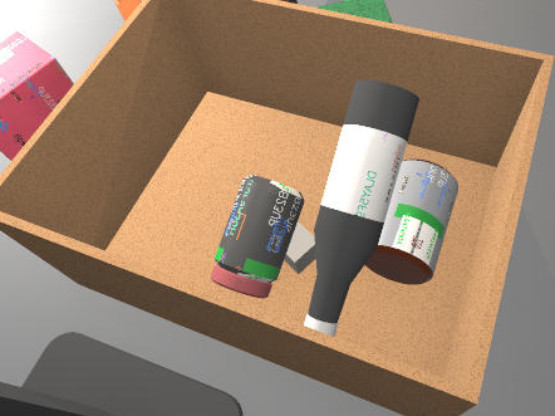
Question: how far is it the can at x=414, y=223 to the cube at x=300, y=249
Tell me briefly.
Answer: Roughly 11.9 centimetres in a straight line.

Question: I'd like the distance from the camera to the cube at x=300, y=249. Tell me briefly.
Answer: Close to 49.4 centimetres.

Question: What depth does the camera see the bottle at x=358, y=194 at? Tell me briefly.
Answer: 40.8 centimetres or so.

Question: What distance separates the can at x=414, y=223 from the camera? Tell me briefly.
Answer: Estimated at 44.6 centimetres.

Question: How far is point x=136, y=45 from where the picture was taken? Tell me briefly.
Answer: Estimated at 51.1 centimetres.

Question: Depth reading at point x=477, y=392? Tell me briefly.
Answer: Maybe 28.4 centimetres.

